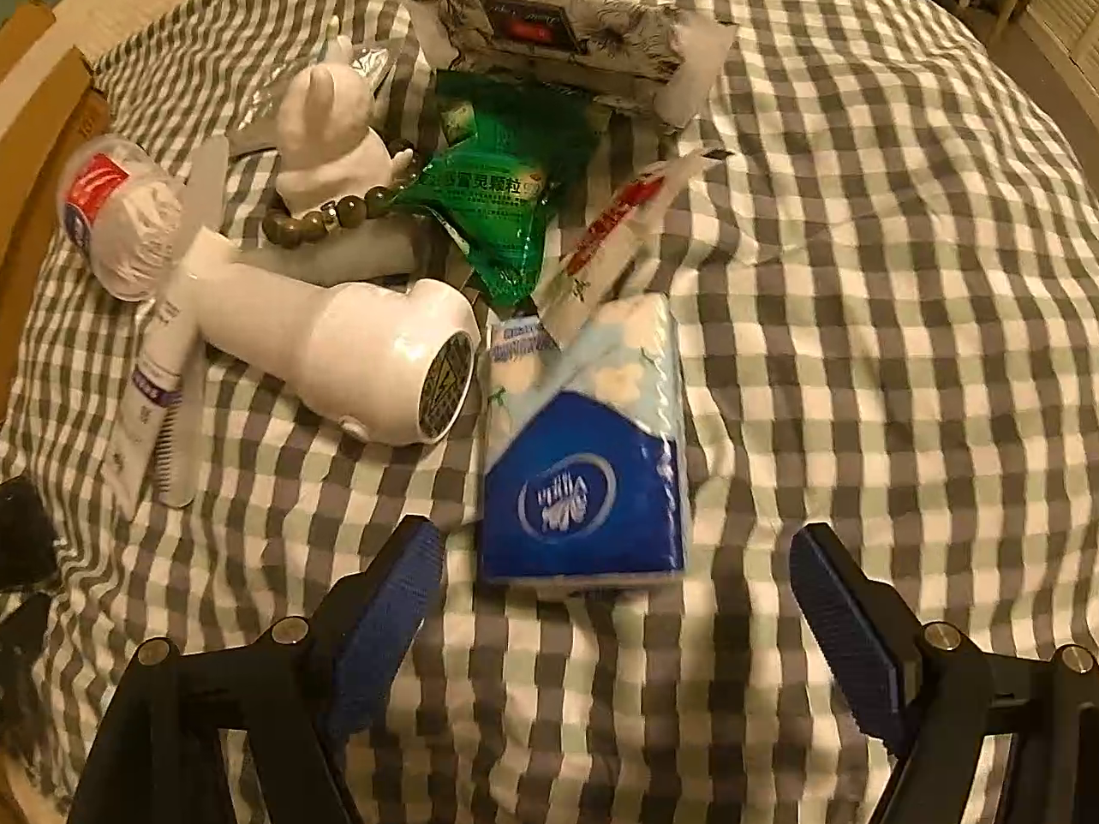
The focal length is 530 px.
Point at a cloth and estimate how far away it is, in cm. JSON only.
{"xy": [916, 347], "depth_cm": 13.8}
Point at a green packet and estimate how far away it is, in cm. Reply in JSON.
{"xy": [521, 142], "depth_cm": 15.7}
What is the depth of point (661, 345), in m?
0.134
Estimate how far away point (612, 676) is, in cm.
12.5
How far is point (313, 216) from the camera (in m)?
0.152
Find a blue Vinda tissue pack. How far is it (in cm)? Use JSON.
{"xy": [587, 505], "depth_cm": 12.2}
